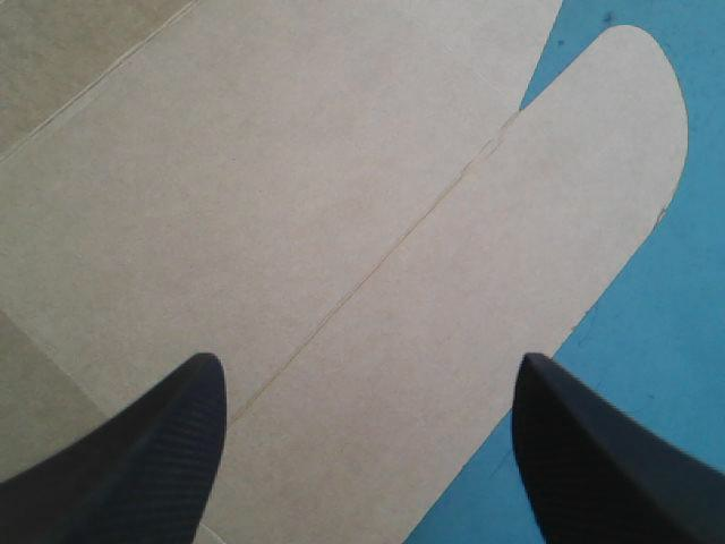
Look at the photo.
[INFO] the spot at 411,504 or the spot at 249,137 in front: The spot at 411,504
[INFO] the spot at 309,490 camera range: 27 cm
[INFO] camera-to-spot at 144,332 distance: 28 cm
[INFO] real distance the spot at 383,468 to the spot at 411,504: 2 cm
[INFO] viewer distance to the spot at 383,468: 28 cm
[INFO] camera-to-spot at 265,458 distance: 27 cm
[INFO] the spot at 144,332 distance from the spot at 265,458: 9 cm
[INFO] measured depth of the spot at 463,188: 32 cm
